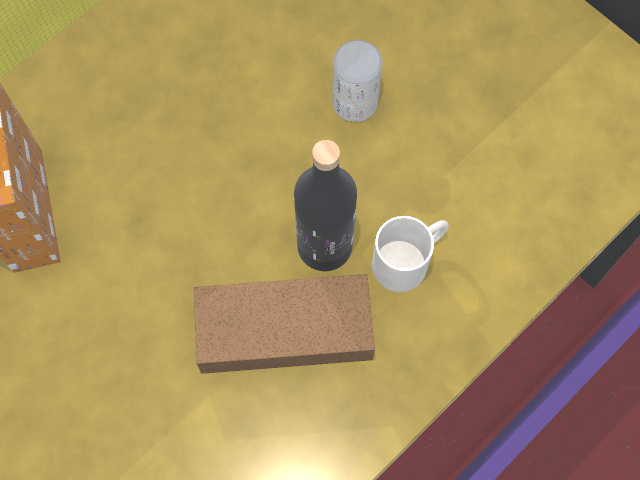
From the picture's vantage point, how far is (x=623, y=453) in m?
2.06

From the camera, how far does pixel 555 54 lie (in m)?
1.47

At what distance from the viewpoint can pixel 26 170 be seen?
49.82 inches

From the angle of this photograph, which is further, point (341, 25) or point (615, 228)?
point (341, 25)

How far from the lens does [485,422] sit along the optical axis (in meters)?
2.08

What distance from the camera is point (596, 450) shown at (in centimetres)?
206.0

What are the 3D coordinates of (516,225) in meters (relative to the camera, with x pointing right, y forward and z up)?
(0.273, 1.373, 0.020)

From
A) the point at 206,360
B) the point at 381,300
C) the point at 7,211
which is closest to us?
the point at 7,211

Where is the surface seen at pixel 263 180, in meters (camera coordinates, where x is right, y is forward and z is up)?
(-0.080, 1.397, 0.084)

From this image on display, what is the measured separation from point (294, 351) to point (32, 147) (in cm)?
45.7

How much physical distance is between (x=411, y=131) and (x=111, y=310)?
492 mm

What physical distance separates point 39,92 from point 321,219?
1.737 feet

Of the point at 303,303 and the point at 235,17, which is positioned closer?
the point at 303,303

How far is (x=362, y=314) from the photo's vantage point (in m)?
1.27

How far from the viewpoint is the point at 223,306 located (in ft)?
4.17

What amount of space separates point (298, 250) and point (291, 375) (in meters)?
0.17

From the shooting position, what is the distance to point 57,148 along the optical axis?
141.4cm
